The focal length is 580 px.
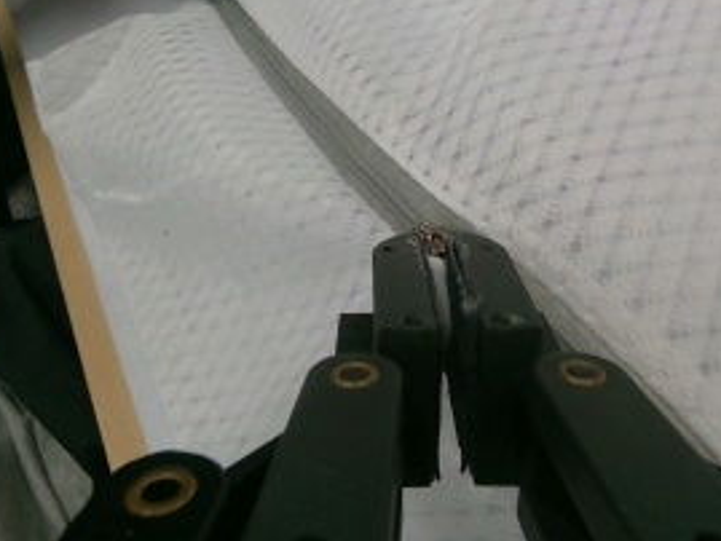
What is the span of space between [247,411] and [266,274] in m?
0.038

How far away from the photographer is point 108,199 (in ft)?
0.722

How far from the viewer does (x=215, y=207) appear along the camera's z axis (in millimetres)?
189

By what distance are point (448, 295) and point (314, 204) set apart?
0.282 feet

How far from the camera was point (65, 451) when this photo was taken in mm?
270

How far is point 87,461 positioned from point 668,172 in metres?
0.243

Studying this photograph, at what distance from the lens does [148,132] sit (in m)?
0.217

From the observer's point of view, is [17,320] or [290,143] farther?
[17,320]

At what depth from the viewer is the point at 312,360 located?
5.86 inches

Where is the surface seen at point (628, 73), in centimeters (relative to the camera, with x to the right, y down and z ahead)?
(6.5, -4.8, 13.5)

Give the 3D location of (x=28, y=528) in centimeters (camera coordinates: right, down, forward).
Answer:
(-13.3, 10.4, 24.3)

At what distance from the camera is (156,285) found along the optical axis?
19.2cm

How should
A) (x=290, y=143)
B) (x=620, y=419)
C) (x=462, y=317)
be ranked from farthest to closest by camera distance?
(x=290, y=143), (x=462, y=317), (x=620, y=419)

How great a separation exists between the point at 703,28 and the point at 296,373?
5.09 inches

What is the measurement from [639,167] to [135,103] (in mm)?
183

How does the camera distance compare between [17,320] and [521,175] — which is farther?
[17,320]

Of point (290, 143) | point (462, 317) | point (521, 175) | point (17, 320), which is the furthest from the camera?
point (17, 320)

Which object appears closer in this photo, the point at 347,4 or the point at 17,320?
the point at 347,4

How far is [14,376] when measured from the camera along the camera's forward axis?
0.884 ft

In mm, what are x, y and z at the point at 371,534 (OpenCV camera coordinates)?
(1, 22, 48)

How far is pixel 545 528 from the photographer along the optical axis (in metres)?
0.067

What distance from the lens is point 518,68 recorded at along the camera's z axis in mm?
149

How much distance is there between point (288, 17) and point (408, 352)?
0.554 ft
